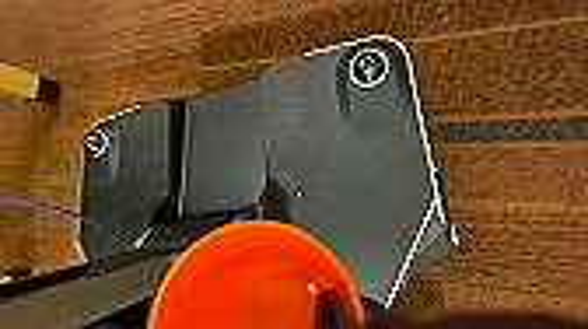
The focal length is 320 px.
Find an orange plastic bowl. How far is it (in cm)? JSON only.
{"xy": [246, 281], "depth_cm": 17.2}
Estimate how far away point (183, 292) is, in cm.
14.4
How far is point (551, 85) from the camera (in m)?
0.589
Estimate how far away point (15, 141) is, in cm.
117.6
